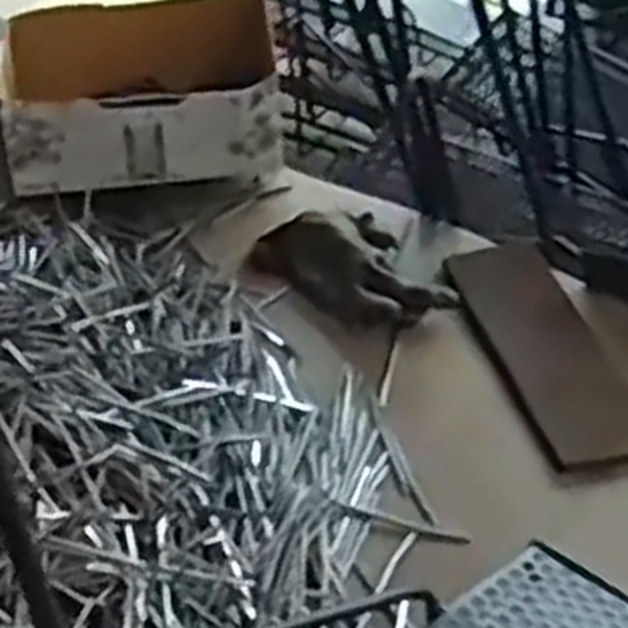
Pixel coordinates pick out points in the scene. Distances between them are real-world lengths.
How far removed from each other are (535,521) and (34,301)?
0.410 meters

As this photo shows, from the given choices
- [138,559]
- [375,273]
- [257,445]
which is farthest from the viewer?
[375,273]

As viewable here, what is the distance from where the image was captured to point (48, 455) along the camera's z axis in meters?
0.770

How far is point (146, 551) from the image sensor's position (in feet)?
2.426

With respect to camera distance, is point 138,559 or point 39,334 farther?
point 39,334

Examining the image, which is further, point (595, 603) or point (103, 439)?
point (103, 439)

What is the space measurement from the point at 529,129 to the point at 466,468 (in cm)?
51.3

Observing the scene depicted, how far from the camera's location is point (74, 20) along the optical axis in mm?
1132

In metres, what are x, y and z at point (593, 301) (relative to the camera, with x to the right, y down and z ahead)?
(0.229, -0.012, 0.949)

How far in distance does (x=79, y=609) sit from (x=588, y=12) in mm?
1203

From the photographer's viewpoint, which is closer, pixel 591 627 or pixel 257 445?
pixel 591 627

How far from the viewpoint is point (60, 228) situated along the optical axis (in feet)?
3.273

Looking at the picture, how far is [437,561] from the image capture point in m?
0.783

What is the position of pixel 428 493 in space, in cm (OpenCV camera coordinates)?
(8.0, 12.8, 82.4)

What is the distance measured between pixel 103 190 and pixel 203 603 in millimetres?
484

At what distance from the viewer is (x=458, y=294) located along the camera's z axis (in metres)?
0.944

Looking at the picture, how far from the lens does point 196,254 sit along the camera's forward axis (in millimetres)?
1064

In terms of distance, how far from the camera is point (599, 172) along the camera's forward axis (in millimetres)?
1215

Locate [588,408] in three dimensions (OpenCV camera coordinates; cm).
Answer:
(20.5, 7.0, 87.1)

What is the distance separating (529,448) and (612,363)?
111 mm

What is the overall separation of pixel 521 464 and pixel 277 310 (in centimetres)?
25.1

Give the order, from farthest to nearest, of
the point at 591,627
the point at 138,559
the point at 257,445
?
the point at 257,445 → the point at 138,559 → the point at 591,627

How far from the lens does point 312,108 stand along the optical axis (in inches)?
79.48
